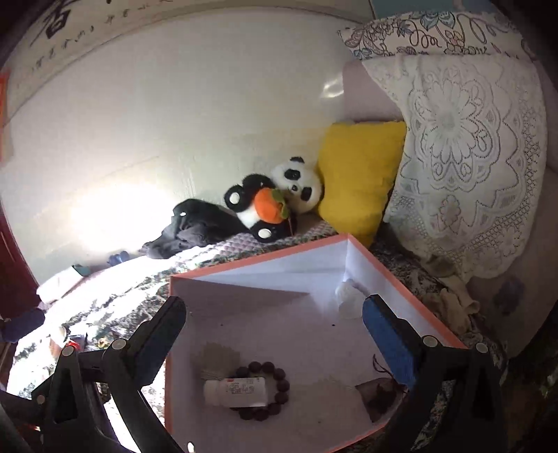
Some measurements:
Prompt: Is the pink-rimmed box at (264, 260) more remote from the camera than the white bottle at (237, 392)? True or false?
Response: true

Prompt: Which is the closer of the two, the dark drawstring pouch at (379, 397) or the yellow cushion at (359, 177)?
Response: dark drawstring pouch

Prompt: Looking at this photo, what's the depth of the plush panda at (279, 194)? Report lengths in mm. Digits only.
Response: 575

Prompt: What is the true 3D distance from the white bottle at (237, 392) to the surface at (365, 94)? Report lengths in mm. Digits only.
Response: 819

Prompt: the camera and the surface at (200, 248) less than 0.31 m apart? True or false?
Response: false

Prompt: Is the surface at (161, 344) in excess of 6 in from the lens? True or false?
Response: false

